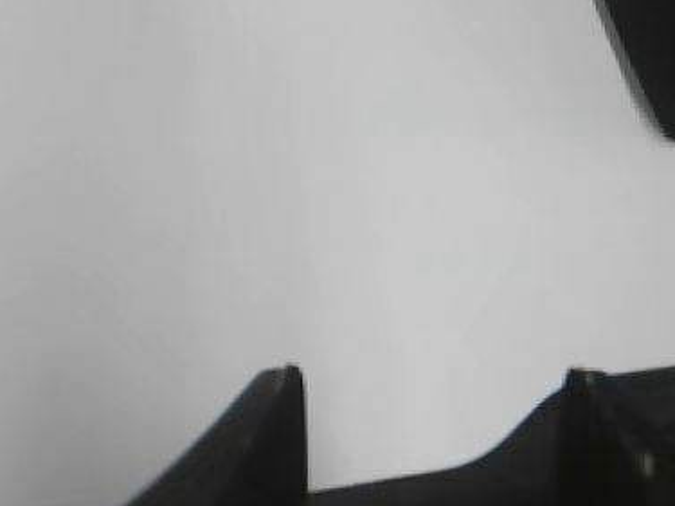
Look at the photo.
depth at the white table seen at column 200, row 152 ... 34.6 cm
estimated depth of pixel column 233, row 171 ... 34.4 cm
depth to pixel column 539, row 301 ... 33.3 cm
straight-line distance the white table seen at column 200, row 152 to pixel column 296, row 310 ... 7.3 cm
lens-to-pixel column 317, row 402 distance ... 32.3 cm
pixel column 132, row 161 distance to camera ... 34.4 cm
